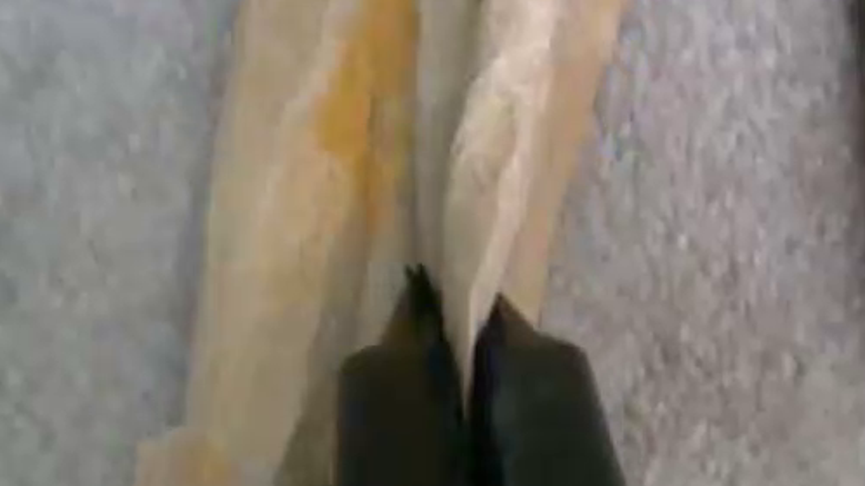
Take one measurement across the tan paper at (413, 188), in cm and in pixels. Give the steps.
Actual size ≈ 5.8 cm
Edges: (218, 140), (556, 224)
Size in pixels = √((556 - 218)² + (224 - 140)²) = 348 px
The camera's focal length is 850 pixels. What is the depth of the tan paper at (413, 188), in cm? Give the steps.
Distance = focal length × actual size / size in pixels = 850 × 5.8 / 348 = 14.2 cm
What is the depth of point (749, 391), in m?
0.169
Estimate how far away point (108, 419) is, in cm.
14.2
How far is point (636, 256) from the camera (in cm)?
16.6
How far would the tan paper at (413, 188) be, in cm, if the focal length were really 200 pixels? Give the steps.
Distance = focal length × actual size / size in pixels = 200 × 5.8 / 348 = 3.3 cm
